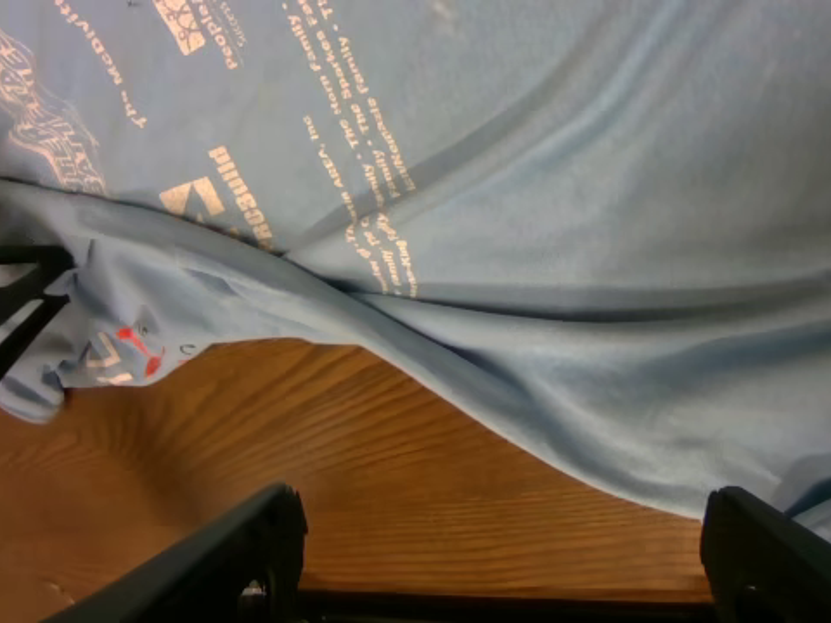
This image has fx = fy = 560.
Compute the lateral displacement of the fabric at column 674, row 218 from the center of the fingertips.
2.4 inches to the right
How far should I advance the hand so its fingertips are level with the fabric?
about 4.9 inches
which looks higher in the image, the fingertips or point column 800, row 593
the fingertips
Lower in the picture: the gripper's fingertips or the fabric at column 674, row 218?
the gripper's fingertips
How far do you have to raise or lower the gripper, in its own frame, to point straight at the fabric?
0.7 inches up
